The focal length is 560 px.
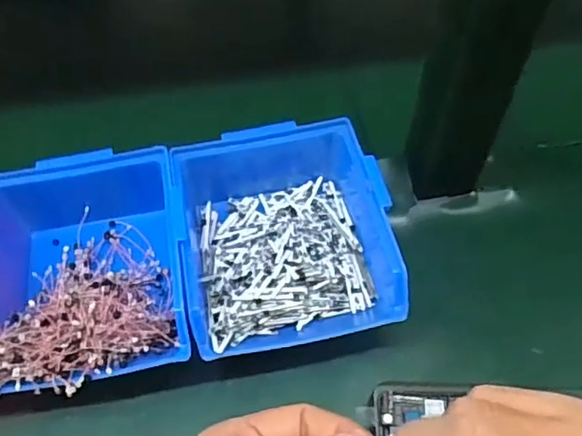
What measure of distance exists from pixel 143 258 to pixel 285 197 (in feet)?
0.359

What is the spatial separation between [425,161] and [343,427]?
21.5 cm

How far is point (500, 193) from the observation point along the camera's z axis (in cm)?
41.4

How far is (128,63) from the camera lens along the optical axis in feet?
3.531

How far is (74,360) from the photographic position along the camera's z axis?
0.311 m

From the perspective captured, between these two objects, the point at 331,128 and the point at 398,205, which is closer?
the point at 331,128

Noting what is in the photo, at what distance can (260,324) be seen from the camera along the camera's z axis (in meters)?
0.341

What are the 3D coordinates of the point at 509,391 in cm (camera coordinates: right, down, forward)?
(8.9, 7.1, 23.3)

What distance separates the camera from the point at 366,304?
0.356 meters

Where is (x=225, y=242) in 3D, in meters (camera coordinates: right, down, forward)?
(-0.045, 0.017, 0.386)

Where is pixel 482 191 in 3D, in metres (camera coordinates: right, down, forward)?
(0.139, -0.019, 0.415)

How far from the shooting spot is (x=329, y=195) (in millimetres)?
407

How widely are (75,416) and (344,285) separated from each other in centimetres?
18.2

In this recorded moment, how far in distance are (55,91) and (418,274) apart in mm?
903

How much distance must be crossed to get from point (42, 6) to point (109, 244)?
0.794 m

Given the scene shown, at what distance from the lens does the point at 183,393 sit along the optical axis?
33.5cm

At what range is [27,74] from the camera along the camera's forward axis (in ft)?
3.367

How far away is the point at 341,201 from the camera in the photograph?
0.403m

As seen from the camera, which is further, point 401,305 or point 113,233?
point 113,233

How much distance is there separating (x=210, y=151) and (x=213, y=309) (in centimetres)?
10.1

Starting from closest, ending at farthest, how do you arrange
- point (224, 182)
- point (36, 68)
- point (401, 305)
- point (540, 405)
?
1. point (540, 405)
2. point (401, 305)
3. point (224, 182)
4. point (36, 68)

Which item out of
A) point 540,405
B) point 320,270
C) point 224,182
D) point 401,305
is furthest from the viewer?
point 224,182

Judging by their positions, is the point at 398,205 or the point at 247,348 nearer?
the point at 247,348
